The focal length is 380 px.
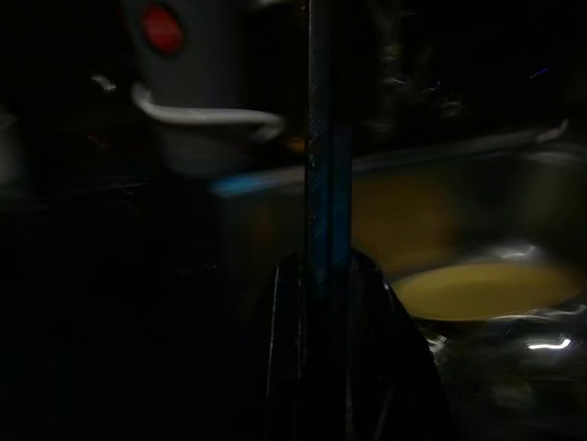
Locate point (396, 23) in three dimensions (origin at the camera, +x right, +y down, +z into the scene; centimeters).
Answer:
(12.0, -23.4, 44.5)

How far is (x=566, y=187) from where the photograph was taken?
1.644 ft

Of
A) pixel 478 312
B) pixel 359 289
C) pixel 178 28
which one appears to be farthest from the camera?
pixel 478 312

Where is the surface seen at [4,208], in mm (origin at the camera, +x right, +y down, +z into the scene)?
(-296, -11, 376)

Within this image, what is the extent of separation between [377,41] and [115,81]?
318mm

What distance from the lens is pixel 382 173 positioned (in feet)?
1.512

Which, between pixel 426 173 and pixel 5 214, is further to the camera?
pixel 426 173

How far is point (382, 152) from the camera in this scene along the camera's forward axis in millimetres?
470

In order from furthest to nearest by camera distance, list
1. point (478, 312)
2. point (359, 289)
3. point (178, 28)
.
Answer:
1. point (478, 312)
2. point (178, 28)
3. point (359, 289)

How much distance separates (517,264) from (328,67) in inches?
21.28

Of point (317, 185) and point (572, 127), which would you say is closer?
point (317, 185)

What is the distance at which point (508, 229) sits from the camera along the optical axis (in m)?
0.540

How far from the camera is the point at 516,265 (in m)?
0.521

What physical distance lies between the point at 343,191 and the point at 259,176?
1.097 ft

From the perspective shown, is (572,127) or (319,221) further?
(572,127)

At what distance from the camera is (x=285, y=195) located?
0.414 m

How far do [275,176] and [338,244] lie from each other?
1.115ft

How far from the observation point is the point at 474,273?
0.524 m

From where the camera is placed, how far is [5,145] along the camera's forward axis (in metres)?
0.378

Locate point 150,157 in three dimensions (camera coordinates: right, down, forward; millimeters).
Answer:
(-178, -75, 458)

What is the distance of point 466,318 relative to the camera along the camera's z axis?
428 mm

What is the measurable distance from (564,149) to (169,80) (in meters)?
0.506
